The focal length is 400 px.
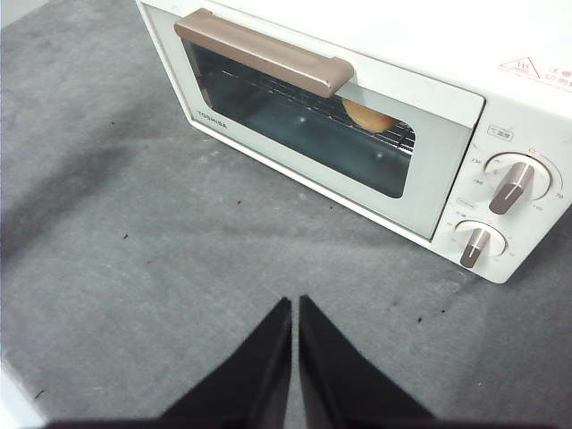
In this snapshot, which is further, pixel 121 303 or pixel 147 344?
pixel 121 303

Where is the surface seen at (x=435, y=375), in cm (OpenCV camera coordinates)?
(11.5, 13.2, 32.8)

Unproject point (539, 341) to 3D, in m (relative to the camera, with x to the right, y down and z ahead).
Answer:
(0.203, 0.106, 0.334)

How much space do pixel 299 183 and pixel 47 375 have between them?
29.9 centimetres

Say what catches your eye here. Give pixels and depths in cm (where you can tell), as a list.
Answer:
- bread [371, 114]
- handle [264, 51]: 26.9 cm

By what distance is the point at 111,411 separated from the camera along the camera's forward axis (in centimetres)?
33.5

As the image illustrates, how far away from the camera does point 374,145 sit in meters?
0.44

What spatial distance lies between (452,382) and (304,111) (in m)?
0.32

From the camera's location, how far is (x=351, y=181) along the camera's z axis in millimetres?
365

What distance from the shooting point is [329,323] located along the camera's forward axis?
0.10 meters

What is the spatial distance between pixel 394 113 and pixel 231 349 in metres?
0.24

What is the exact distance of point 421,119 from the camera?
25.5 centimetres

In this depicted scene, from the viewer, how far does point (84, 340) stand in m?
0.37

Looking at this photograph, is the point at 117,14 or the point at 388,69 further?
the point at 117,14

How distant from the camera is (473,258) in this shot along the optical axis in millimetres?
295

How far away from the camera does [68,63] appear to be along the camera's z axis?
0.61 meters

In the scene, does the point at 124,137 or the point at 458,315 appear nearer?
the point at 458,315

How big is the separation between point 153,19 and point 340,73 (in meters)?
0.21
